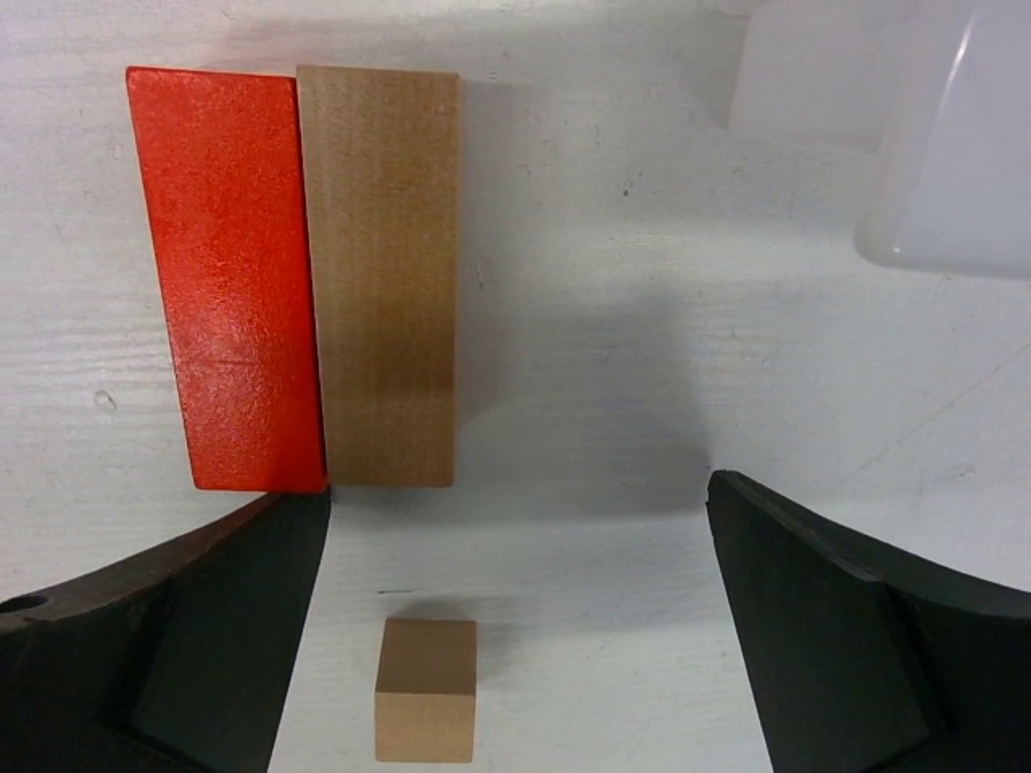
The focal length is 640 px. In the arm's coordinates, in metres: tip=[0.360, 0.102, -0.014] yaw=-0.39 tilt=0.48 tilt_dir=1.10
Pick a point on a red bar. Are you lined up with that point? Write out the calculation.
Red bar: pixel (229, 272)
Where the gripper would land: (522, 466)
Gap right in the image ≈ -0.049 m
Gap up in the image ≈ 0.053 m
Image right, in the arm's axes = (cos(yaw), sin(yaw)) = (cos(-0.39), sin(-0.39)) = (0.925, -0.380)
Image up, in the arm's axes = (-sin(yaw), cos(yaw)) = (0.380, 0.925)
Move = gap right × image right + gap up × image up = -0.049 × (0.925, -0.380) + 0.053 × (0.380, 0.925) = (-0.025, 0.068) m
New position = tip + move = (0.360, 0.102) + (-0.025, 0.068) = (0.335, 0.170) m
Length of the move = √((-0.025)² + 0.068²) = 0.072 m
Lined up (within 0.02 m)? 0.072 ≥ 0.02, so no
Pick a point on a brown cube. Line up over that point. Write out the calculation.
Brown cube: pixel (426, 688)
Where the gripper would land: (522, 466)
Gap right in the image ≈ -0.025 m
Gap up in the image ≈ -0.048 m
Image right, in the arm's axes = (cos(yaw), sin(yaw)) = (cos(-0.39), sin(-0.39)) = (0.925, -0.380)
Image up, in the arm's axes = (-sin(yaw), cos(yaw)) = (0.380, 0.925)
Move = gap right × image right + gap up × image up = -0.025 × (0.925, -0.380) + (-0.048) × (0.380, 0.925) = (-0.041, -0.035) m
New position = tip + move = (0.360, 0.102) + (-0.041, -0.035) = (0.319, 0.067) m
Length of the move = √((-0.041)² + (-0.035)²) = 0.054 m
Already lined up (within 0.02 m)? 0.054 ≥ 0.02, so no
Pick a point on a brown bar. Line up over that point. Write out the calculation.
Brown bar: pixel (380, 272)
Where the gripper would land: (522, 466)
Gap right in the image ≈ -0.024 m
Gap up in the image ≈ 0.053 m
Image right, in the arm's axes = (cos(yaw), sin(yaw)) = (cos(-0.39), sin(-0.39)) = (0.925, -0.380)
Image up, in the arm's axes = (-sin(yaw), cos(yaw)) = (0.380, 0.925)
Move = gap right × image right + gap up × image up = -0.024 × (0.925, -0.380) + 0.053 × (0.380, 0.925) = (-0.002, 0.058) m
New position = tip + move = (0.360, 0.102) + (-0.002, 0.058) = (0.358, 0.160) m
Length of the move = √((-0.002)² + 0.058²) = 0.058 m
Already lined up (within 0.02 m)? 0.058 ≥ 0.02, so no
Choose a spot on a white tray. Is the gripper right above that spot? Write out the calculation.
White tray: pixel (967, 145)
Where the gripper would land: (522, 466)
Gap right in the image ≈ 0.036 m
Gap up in the image ≈ 0.074 m
Image right, in the arm's axes = (cos(yaw), sin(yaw)) = (cos(-0.39), sin(-0.39)) = (0.925, -0.380)
Image up, in the arm's axes = (-sin(yaw), cos(yaw)) = (0.380, 0.925)
Move = gap right × image right + gap up × image up = 0.036 × (0.925, -0.380) + 0.074 × (0.380, 0.925) = (0.061, 0.055) m
New position = tip + move = (0.360, 0.102) + (0.061, 0.055) = (0.421, 0.157) m
Length of the move = √(0.061² + 0.055²) = 0.082 m
Lined up (within 0.02 m)? 0.082 ≥ 0.02, so no
